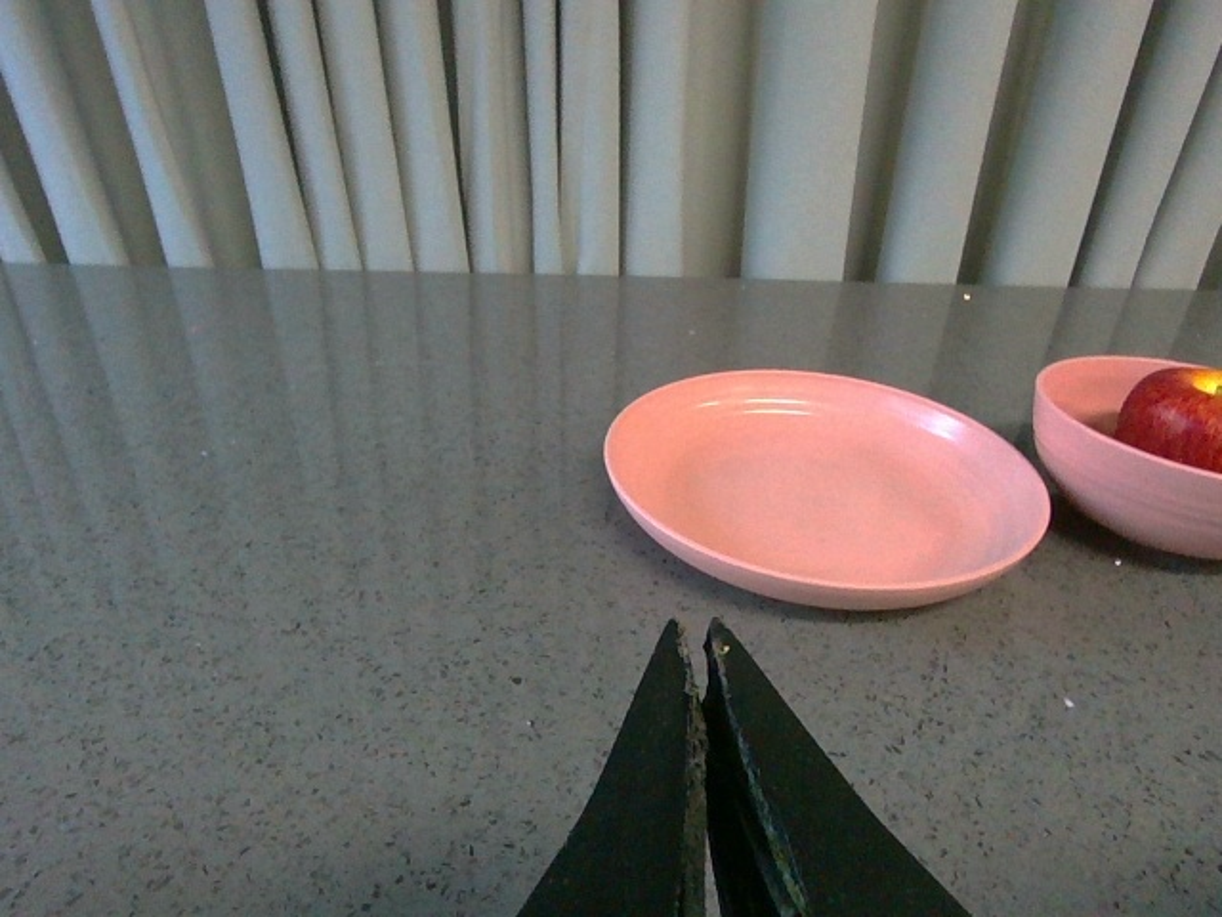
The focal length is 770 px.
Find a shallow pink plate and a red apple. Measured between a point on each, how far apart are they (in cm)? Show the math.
Shallow pink plate: at (812, 488), depth ≈ 36.6 cm
Red apple: at (1173, 409), depth ≈ 33.3 cm
Difference across the image ≈ 15.6 cm
Depth difference = 36.6 - 33.3 = 3.3 cm
Total distance = √(difference across the image² + depth difference²) = √(15.6² + 3.3²) = 15.9 cm
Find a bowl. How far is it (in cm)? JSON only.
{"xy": [1156, 501], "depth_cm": 29.5}
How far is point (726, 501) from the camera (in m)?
0.354
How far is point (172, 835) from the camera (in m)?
0.207
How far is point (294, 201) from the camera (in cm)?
68.0
